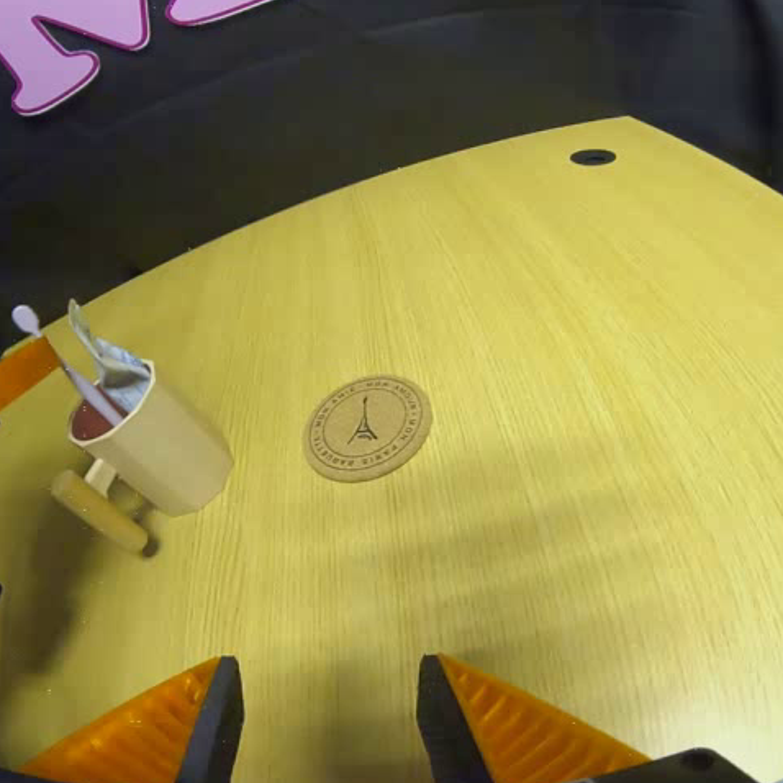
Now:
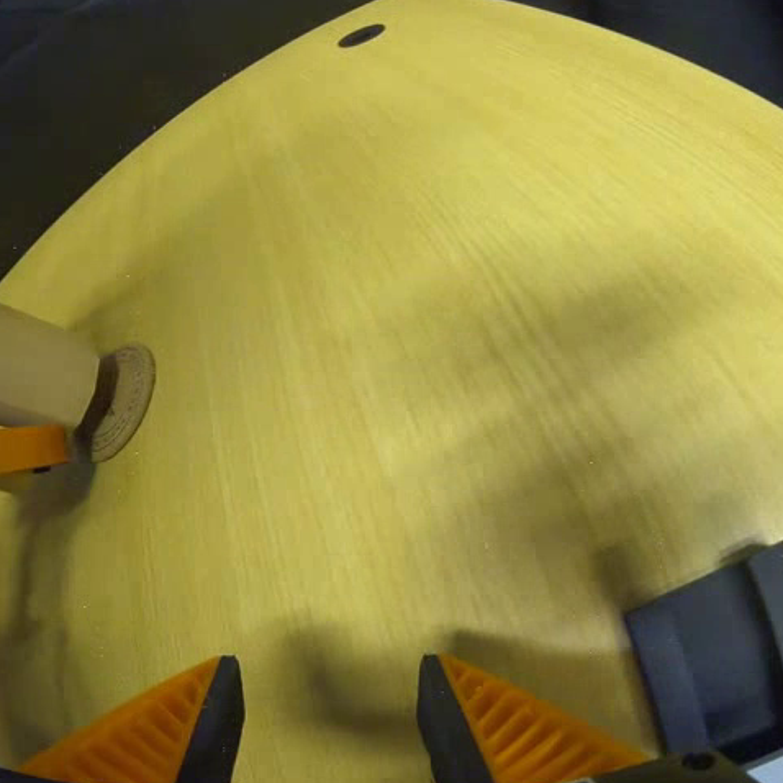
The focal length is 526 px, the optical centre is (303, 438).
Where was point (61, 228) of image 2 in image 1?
[251, 241]
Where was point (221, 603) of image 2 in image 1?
[540, 625]
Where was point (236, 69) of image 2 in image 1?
[468, 148]
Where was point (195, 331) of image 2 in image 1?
[489, 375]
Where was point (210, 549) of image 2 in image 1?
[528, 574]
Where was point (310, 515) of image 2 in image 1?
[640, 549]
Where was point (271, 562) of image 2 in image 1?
[601, 588]
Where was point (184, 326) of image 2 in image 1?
[472, 367]
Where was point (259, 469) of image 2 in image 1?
[585, 506]
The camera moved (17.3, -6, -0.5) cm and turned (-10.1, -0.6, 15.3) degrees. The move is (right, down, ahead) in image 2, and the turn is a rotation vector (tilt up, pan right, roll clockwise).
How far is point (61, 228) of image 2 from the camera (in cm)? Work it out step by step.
Match in image 1: (251, 241)
Lens distortion: too large to triangulate
Depth ~ 61.1 cm
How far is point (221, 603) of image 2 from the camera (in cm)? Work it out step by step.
Match in image 1: (540, 625)
Lens distortion: too large to triangulate
Depth ~ 23.7 cm
